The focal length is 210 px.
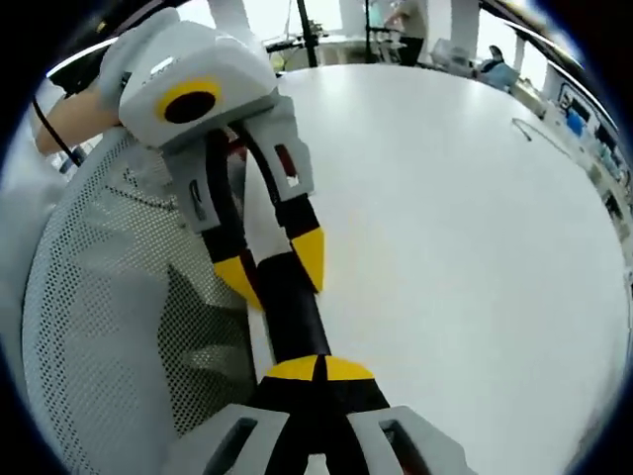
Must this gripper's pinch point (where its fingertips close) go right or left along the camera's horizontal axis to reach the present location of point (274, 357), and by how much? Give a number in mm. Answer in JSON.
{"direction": "left", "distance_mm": 41}

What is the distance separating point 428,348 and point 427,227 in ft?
0.335

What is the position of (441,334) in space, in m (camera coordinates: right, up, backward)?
(0.091, -0.058, -0.125)

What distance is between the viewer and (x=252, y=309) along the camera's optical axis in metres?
0.151

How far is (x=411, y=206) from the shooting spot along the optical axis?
0.177 m

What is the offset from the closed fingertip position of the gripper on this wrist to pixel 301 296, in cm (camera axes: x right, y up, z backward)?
(-2.2, 2.7, -1.1)

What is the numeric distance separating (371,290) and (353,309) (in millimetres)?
19

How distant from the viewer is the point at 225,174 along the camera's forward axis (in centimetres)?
11.9

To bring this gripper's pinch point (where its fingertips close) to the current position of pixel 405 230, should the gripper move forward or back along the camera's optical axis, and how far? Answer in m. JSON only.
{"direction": "forward", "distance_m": 0.039}

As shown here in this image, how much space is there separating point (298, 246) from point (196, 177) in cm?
7.5

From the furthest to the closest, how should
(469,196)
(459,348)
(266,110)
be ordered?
(469,196) > (459,348) > (266,110)

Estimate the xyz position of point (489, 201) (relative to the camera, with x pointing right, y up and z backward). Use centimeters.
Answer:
(19.2, 6.0, -17.0)

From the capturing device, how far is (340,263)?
0.161 meters

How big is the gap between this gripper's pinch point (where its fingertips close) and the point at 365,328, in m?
0.025

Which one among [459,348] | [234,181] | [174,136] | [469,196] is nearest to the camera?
[174,136]

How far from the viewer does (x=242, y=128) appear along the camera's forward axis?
9.8 cm

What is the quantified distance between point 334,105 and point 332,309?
0.326 meters

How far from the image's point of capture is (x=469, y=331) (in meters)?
0.122

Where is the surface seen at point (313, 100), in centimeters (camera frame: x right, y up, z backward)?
(-0.7, 28.4, -31.0)

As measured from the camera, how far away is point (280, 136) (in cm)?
10.3

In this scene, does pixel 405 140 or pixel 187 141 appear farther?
pixel 405 140

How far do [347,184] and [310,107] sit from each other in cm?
21.2

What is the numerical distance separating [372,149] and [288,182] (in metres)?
0.158

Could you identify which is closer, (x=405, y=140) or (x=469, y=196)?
(x=469, y=196)

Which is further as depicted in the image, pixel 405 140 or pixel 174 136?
pixel 405 140

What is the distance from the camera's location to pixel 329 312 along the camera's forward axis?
0.145 m

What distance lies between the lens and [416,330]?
0.130 metres
